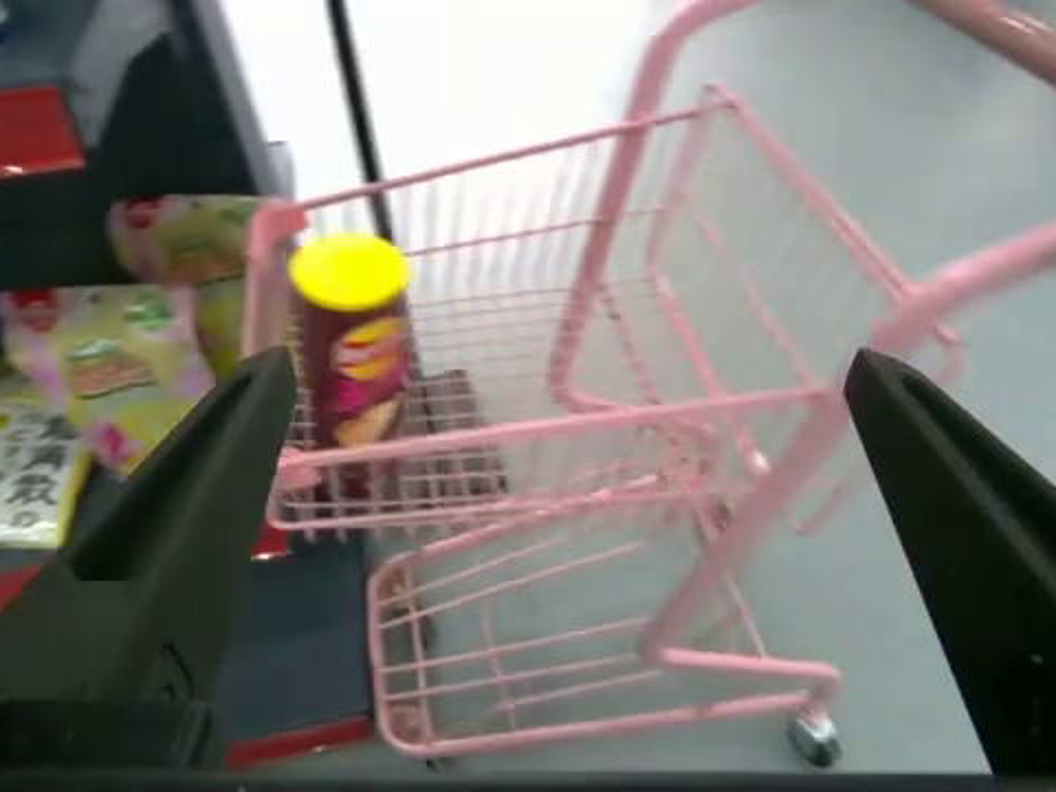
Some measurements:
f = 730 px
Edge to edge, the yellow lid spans 70 millimetres.
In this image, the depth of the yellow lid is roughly 436 millimetres.
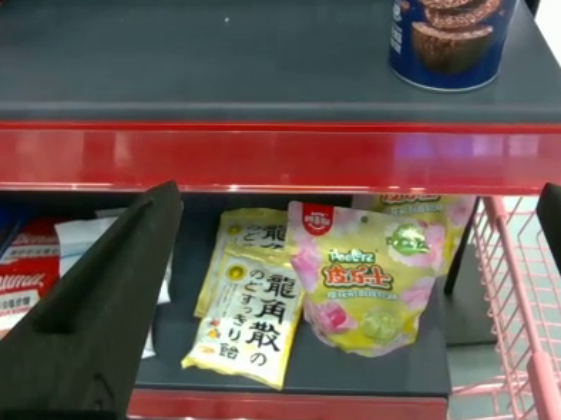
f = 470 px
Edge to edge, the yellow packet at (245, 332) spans 115 millimetres.
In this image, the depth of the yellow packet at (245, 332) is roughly 592 millimetres.
